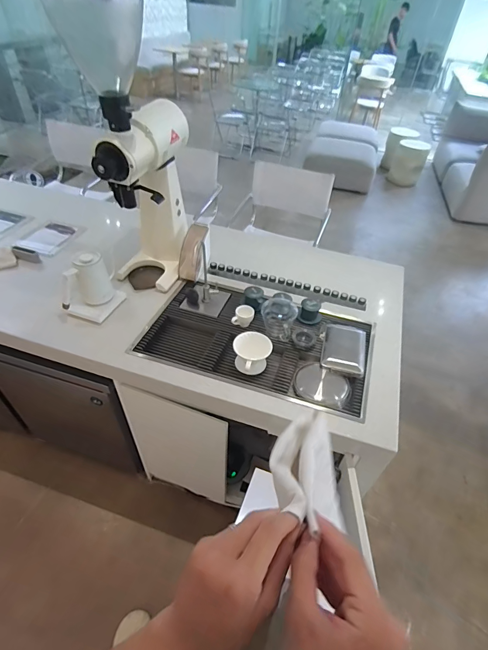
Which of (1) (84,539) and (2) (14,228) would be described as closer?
(1) (84,539)

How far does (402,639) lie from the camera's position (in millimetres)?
1149

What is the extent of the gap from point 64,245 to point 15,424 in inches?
39.41

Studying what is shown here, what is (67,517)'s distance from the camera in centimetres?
143.1

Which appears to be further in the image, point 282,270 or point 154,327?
point 282,270

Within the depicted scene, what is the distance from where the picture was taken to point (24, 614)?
125.4 cm

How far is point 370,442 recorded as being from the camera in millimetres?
900

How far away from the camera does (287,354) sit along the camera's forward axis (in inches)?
44.83

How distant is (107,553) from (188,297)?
112.9cm

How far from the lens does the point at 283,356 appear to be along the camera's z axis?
1.133 m

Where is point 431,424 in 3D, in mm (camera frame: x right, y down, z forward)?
(1105, 582, 1973)

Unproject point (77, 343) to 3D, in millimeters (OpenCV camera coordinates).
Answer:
(-570, 66, 1214)

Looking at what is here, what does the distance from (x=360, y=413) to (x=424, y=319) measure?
1772mm

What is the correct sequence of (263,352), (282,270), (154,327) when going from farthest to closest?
(282,270) > (154,327) > (263,352)

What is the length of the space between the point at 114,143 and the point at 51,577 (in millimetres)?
1589

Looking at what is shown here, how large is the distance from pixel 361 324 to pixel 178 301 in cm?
67.7

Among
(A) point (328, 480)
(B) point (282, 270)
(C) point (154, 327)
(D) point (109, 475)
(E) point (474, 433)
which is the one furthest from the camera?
(E) point (474, 433)

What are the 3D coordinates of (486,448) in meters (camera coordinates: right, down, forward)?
(1.255, 0.642, 1.723)

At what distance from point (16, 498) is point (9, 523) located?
0.322 ft

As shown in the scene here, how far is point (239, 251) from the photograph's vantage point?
4.627 ft

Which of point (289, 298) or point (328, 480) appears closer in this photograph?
point (328, 480)

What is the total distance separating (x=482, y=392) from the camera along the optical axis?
76.49 inches

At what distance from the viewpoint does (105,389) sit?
1.165 metres
